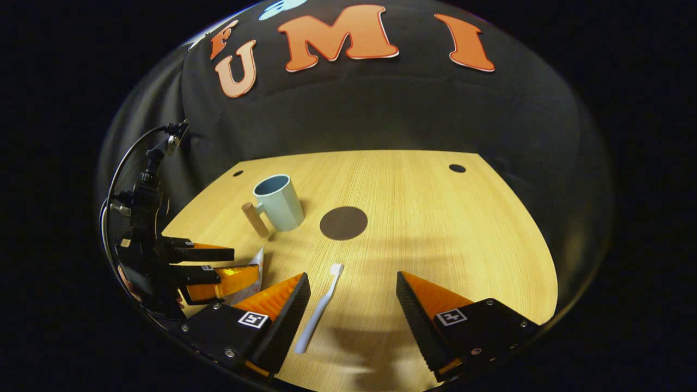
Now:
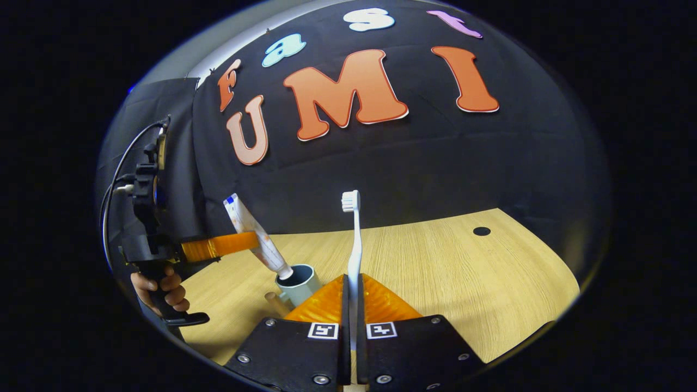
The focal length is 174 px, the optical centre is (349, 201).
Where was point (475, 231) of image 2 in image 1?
[450, 166]
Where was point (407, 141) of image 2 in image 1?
[394, 76]
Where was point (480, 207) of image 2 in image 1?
[460, 148]
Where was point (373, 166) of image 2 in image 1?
[357, 94]
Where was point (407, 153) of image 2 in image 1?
[393, 86]
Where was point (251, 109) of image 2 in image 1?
[242, 52]
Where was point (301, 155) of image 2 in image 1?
[288, 84]
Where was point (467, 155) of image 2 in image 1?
[453, 99]
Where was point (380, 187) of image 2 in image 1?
[363, 115]
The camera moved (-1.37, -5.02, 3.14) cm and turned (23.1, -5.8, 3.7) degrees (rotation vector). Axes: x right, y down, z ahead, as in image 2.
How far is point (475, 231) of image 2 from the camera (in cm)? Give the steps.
In image 1: (450, 166)
Lens distortion: too large to triangulate
Depth: about 37.0 cm
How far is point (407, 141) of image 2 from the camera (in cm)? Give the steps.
In image 1: (394, 76)
Lens distortion: too large to triangulate
Depth: about 44.3 cm
